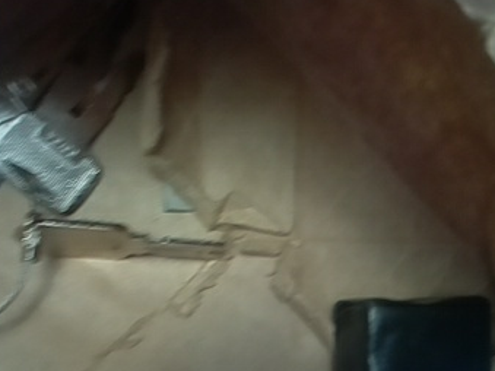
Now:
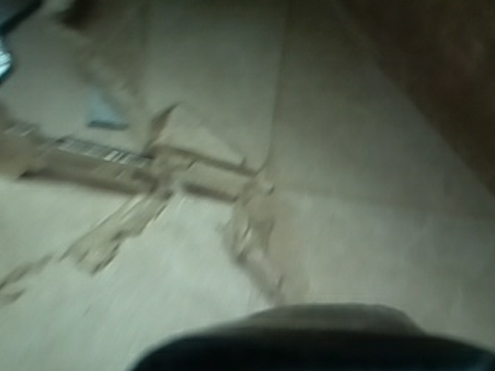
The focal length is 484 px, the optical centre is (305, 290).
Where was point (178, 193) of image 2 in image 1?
[237, 256]
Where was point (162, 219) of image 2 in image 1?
[228, 274]
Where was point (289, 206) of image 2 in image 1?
[312, 253]
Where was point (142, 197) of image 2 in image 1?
[213, 262]
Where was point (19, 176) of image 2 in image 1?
[124, 257]
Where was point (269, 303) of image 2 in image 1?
[306, 324]
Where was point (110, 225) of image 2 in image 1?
[193, 284]
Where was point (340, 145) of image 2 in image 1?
[342, 204]
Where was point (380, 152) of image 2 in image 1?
[369, 205]
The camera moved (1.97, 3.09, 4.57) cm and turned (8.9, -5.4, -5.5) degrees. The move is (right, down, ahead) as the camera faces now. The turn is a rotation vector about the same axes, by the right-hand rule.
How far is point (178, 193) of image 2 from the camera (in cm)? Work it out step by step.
In image 1: (237, 256)
Lens distortion: small
Corrected for the turn = (237, 256) rotated by (-8.9, 5.4, 5.5) degrees = (283, 327)
Shift in y = 327 - 193 = 134 px
Pixels from centre = 327 - 290 = 37 px
Depth = (focal length × move down - pixels from centre × move ahead) / shift = (484 × 3.09 - 37 × 4.57) / 134 = (1495.56 - 169.09) / 134 = 1326.47 / 134 = 9.9 cm
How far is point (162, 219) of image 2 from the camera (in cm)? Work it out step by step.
In image 1: (228, 274)
Lens distortion: small
Corrected for the turn = (228, 274) rotated by (-8.9, 5.4, 5.5) degrees = (272, 344)
Shift in y = 344 - 219 = 125 px
Pixels from centre = 344 - 290 = 54 px
Depth = (focal length × move down - pixels from centre × move ahead) / shift = (484 × 3.09 - 54 × 4.57) / 125 = (1495.56 - 246.78) / 125 = 1248.78 / 125 = 10.0 cm
